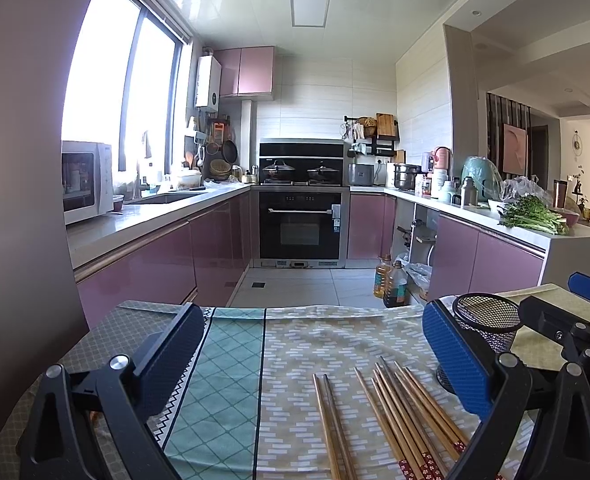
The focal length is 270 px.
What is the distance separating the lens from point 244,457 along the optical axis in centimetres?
17.6

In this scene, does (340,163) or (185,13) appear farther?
(340,163)

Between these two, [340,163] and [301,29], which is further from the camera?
[340,163]

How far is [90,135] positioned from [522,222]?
2.036 metres

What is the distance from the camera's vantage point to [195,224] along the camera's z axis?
3.873ft

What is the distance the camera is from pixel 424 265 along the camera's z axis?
1697 millimetres

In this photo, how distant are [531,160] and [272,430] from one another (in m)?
4.593

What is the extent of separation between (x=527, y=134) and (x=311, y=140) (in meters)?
3.296

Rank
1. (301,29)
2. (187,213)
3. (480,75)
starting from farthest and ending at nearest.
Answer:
(480,75) → (301,29) → (187,213)

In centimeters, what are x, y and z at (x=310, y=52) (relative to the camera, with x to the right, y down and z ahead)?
(13.3, -202.5, 245.0)

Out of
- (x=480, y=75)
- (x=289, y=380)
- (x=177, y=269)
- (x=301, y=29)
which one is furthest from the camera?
(x=480, y=75)

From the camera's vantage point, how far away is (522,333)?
29.8cm

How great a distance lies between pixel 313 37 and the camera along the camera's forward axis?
6.845ft

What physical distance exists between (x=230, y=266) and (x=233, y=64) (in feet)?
6.723

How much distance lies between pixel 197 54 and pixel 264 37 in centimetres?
66.8

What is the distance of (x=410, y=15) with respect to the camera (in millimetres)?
1465

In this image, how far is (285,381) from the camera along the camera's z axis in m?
0.279

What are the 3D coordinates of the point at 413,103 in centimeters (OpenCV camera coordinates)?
(114.1, -132.9, 224.0)

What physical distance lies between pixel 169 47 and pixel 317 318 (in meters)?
2.510

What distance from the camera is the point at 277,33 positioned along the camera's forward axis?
79.58 inches

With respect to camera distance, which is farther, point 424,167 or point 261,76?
point 261,76

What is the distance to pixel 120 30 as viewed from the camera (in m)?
1.047

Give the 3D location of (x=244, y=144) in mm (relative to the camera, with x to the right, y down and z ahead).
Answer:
(-552, -1017, 2775)
